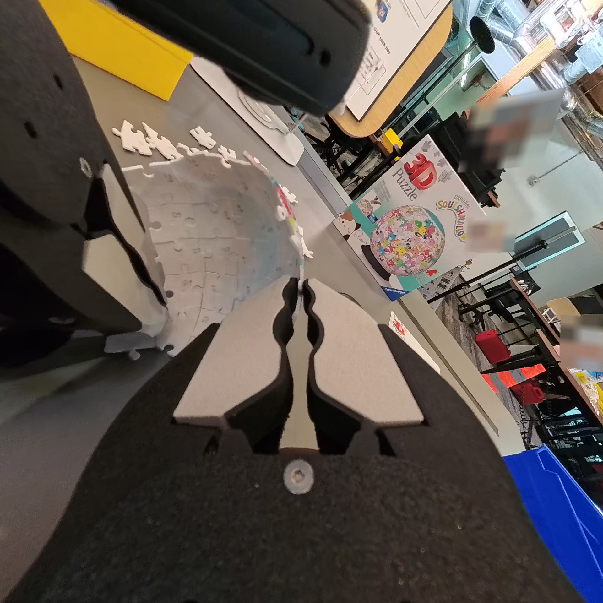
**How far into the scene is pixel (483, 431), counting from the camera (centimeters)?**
6.1 cm

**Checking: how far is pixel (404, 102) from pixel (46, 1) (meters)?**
1.828 m

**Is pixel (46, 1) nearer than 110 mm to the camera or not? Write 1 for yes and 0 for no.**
0

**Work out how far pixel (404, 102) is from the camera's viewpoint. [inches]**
60.0 in

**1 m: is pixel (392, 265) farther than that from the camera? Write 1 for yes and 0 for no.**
0

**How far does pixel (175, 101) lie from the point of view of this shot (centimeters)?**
31.8 cm

